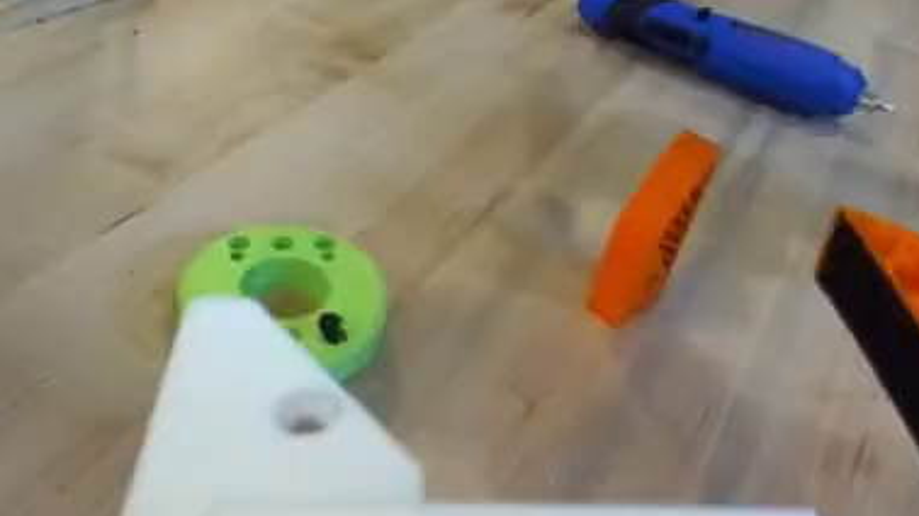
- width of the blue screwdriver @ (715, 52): 46mm
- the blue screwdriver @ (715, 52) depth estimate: 618mm
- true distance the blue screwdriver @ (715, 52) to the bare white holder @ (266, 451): 575mm
